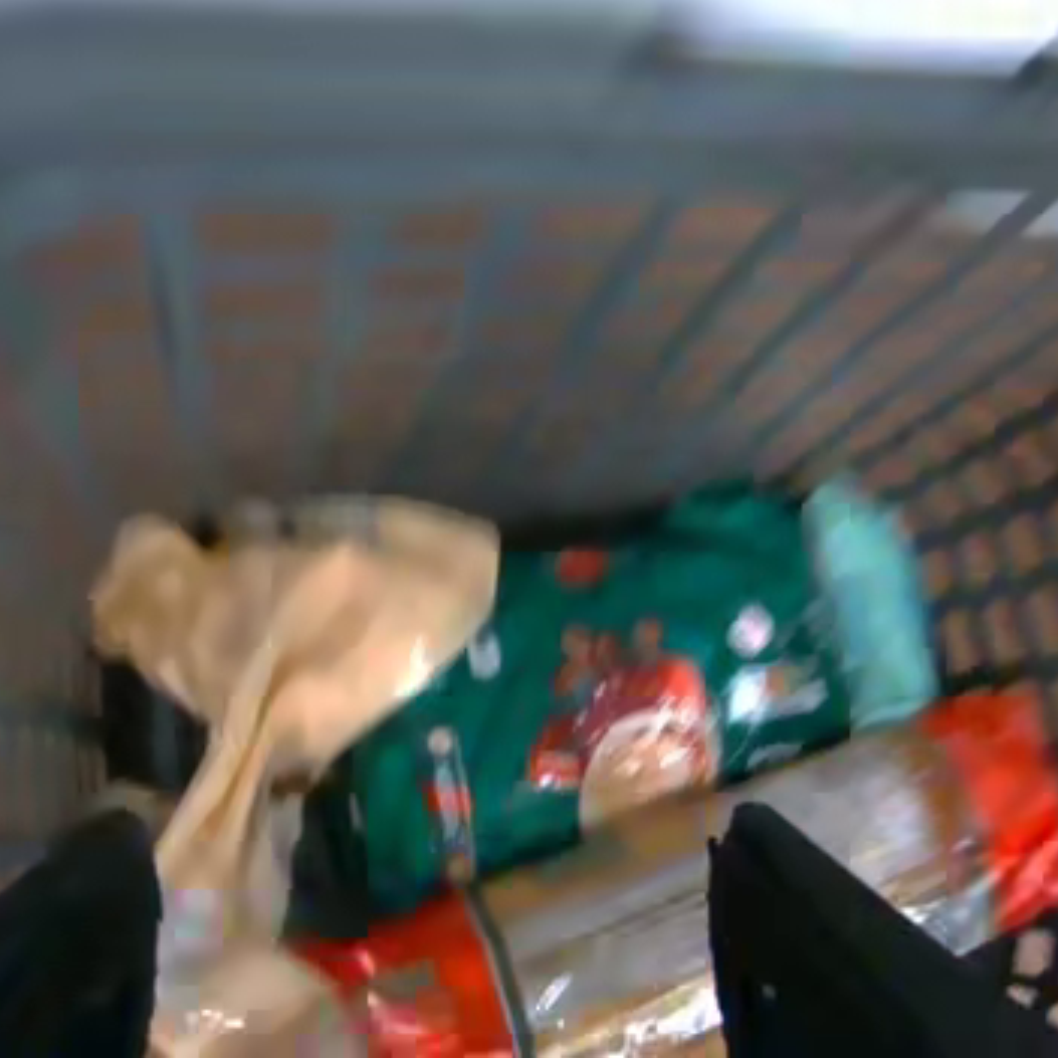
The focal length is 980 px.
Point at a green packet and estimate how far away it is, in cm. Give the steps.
Location: (640, 682)
Endpoints: (526, 552), (624, 808)
Size in pixels = √((624 - 526)² + (808 - 552)²) = 274 px
Physical size ≈ 9.2 cm
Distance from the camera = focal length · physical size / size in pixels = 980 · 9.2 / 274 = 32.9 cm
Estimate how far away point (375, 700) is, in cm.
31.1
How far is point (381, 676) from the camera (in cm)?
31.1
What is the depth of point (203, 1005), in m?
0.280
